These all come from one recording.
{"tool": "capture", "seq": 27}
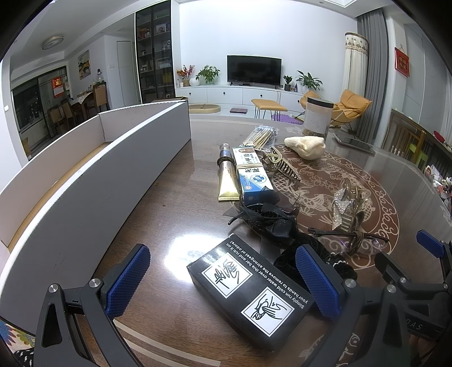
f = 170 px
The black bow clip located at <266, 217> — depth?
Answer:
19.4cm.
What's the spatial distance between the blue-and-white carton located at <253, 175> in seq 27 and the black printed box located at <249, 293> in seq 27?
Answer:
17.7cm.
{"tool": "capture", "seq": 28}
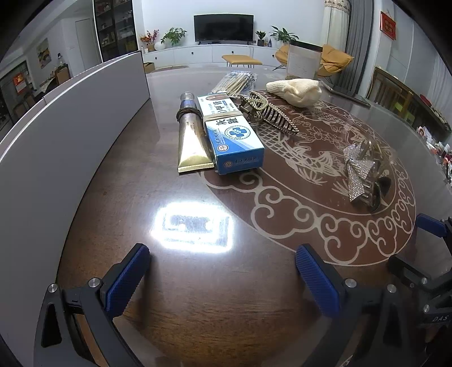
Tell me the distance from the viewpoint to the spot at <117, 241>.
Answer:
11.8cm.
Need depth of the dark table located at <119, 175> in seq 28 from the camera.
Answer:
15.9cm.
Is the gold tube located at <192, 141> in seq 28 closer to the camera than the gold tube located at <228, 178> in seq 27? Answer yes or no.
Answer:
Yes.
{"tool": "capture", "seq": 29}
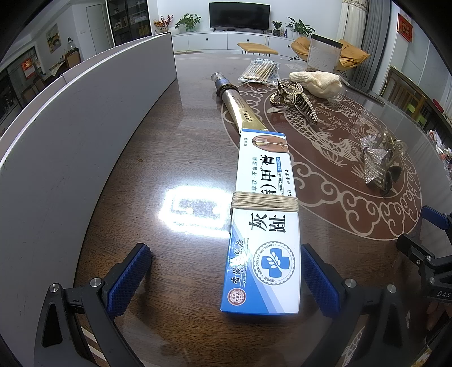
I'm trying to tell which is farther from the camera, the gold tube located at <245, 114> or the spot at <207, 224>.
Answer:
The gold tube located at <245, 114>.
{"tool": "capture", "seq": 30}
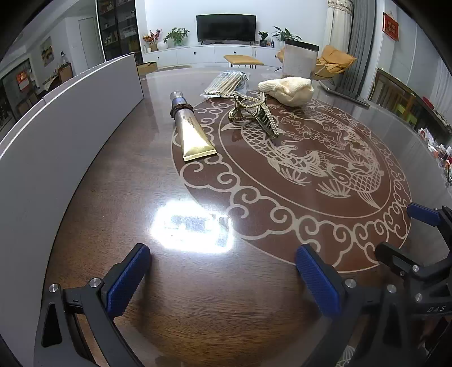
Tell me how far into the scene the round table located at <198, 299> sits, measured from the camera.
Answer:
8.8cm.
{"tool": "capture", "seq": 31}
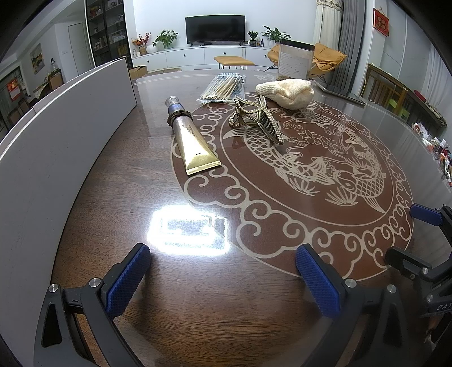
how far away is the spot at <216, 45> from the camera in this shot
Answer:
167.3cm.
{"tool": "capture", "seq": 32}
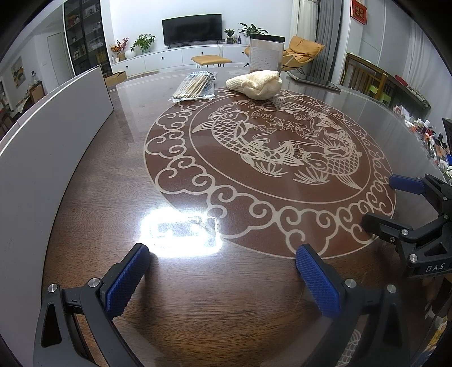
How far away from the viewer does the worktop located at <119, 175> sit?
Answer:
14.6cm.
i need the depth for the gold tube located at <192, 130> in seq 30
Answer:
16.3cm.
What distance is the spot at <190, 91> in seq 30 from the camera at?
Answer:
26.0cm.
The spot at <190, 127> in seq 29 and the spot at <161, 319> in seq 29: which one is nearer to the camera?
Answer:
The spot at <161, 319> in seq 29.
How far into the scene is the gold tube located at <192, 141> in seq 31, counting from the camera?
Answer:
15.3cm.
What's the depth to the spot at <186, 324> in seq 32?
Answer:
7.9cm.
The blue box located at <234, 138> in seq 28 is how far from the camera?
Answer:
14.5cm.
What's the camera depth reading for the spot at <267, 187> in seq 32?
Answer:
13.5cm.
